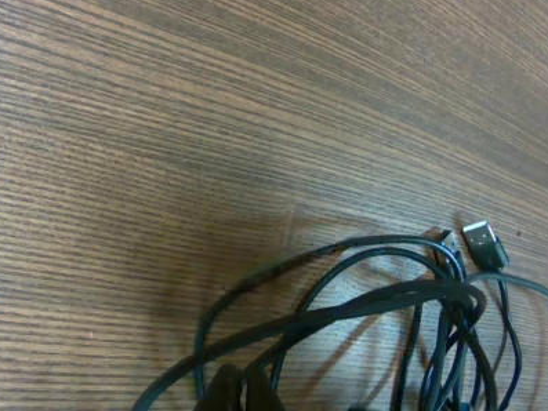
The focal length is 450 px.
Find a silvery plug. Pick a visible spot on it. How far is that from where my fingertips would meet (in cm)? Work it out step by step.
Where the fingertips would meet: pixel (243, 388), depth: about 9.5 cm
Silvery plug: pixel (482, 243), depth: about 23.3 cm
Forward = object depth - fingertip depth = 23.3 - 9.5 = 13.8 cm
Right of the fingertips: about 12.3 cm
Down from the fingertips: about -2.7 cm
Distance = sqrt(forward^2 + right^2 + down^2) = sqrt(13.8^2 + 12.3^2 + (-2.7)^2) = 18.7 cm
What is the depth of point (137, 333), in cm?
15.1
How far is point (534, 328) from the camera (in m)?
0.277
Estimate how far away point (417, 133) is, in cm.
20.8
